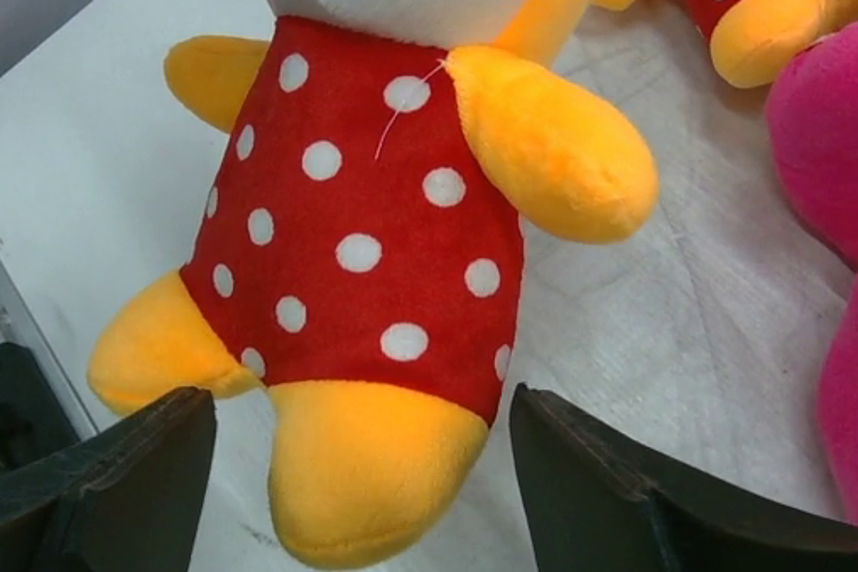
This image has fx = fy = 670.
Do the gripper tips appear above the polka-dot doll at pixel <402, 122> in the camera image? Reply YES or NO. NO
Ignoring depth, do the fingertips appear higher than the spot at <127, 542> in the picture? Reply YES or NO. YES
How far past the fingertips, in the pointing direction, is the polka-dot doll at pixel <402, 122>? 29 millimeters
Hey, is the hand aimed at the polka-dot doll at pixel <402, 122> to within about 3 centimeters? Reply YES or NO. NO
